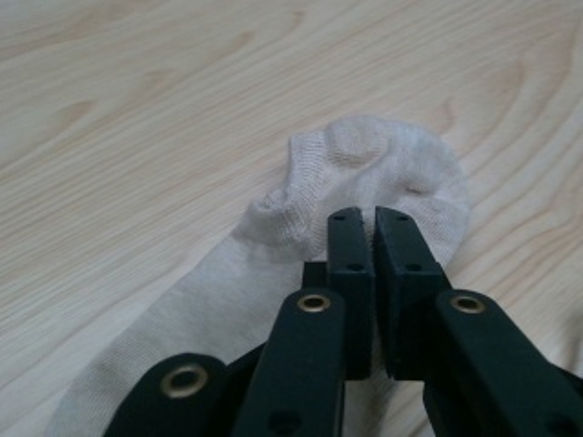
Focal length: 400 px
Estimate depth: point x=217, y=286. Around 0.119 meters.
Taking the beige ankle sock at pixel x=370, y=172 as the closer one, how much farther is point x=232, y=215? Around 0.031 meters.
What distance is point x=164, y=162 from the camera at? Around 0.168 meters.
